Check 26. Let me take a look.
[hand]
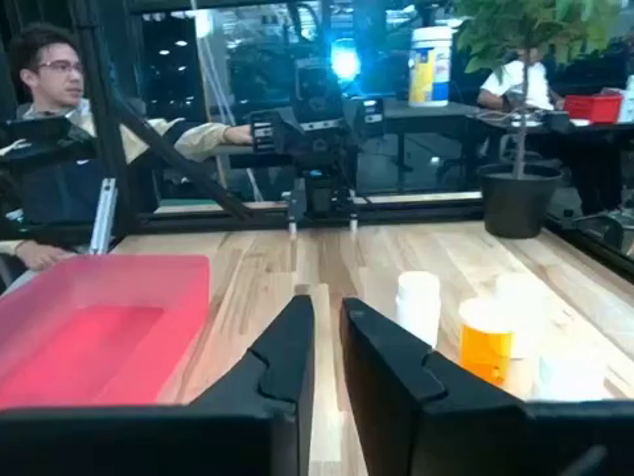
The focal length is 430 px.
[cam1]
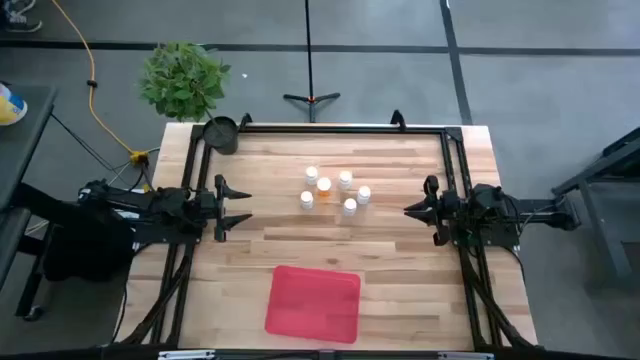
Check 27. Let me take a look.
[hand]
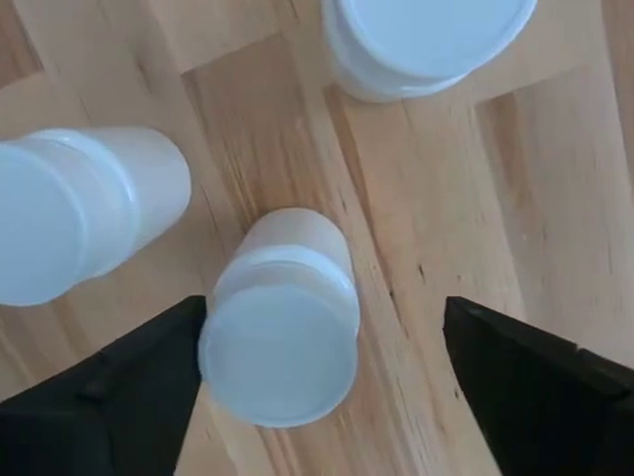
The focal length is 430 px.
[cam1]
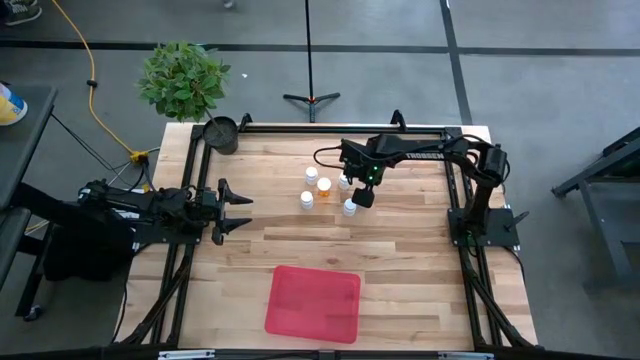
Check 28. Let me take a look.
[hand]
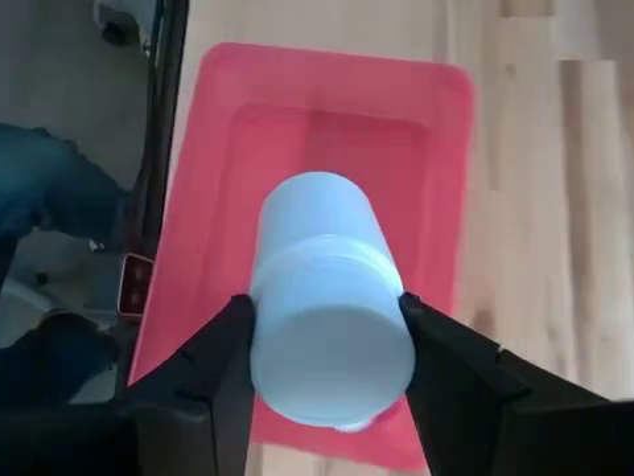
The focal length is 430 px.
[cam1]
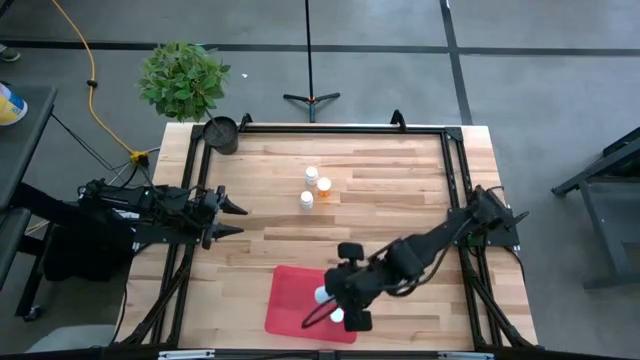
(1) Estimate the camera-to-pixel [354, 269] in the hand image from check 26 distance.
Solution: Around 606 millimeters
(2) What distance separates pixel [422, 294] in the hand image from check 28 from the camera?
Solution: Around 326 millimeters
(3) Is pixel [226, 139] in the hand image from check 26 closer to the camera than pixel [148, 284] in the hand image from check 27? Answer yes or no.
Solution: No
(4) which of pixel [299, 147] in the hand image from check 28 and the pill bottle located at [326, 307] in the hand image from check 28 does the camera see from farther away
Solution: Pixel [299, 147] in the hand image from check 28
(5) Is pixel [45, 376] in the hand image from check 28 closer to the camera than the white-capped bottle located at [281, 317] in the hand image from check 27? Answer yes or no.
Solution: No
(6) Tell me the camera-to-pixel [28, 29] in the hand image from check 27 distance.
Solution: Around 139 millimeters
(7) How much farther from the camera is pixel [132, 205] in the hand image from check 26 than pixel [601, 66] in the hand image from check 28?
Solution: 391 millimeters
